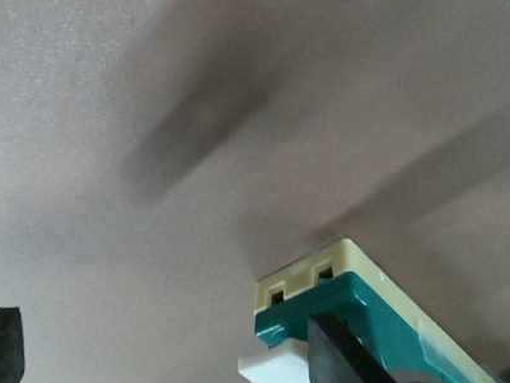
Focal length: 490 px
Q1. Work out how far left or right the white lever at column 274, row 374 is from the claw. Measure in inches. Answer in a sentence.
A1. With respect to the gripper tips, the lateral displacement of the white lever at column 274, row 374 is 1.4 in right.

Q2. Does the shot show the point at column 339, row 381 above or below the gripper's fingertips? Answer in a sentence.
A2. In the shot, the point at column 339, row 381 is below the gripper's fingertips.

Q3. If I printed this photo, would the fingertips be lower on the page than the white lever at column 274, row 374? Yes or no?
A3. No.

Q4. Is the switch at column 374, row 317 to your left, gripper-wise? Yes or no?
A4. no

